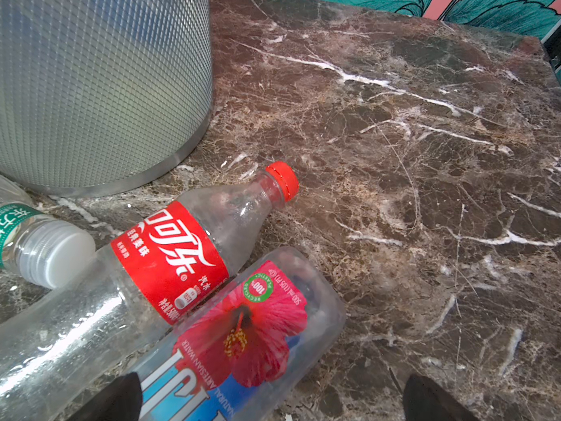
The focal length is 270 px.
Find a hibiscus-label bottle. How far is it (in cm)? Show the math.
Location: (226, 366)
Edges: (180, 325), (266, 414)
Apparent size = √((266 − 180)² + (414 − 325)²) = 124 px
Actual size ≈ 5.9 cm
Distance from the camera = focal length × actual size / apparent size = 270 × 5.9 / 124 = 12.8 cm
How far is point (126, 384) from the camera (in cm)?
8.7
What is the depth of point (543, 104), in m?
0.332
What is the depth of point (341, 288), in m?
0.217
